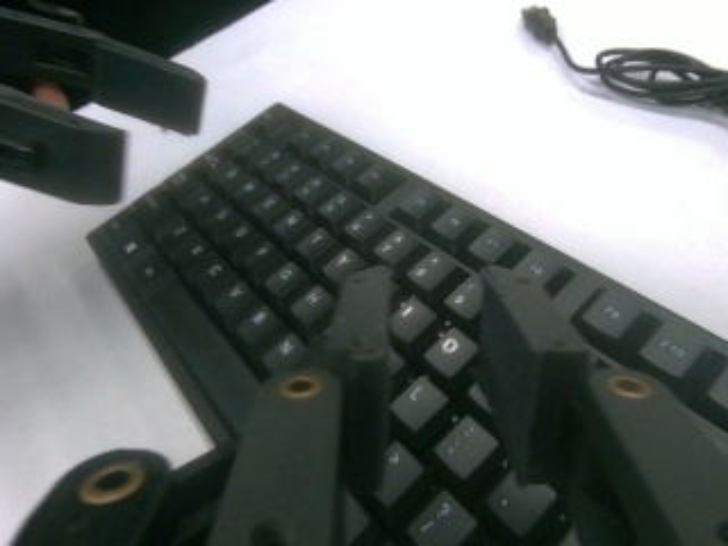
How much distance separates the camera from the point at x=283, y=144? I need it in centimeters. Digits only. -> 26.1
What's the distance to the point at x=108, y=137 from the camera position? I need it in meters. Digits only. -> 0.118
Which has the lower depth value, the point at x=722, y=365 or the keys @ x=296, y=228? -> point at x=722, y=365
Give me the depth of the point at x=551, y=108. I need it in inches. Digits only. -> 10.0
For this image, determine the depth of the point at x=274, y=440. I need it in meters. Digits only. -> 0.060
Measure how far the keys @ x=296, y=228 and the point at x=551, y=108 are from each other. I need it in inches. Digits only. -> 5.9
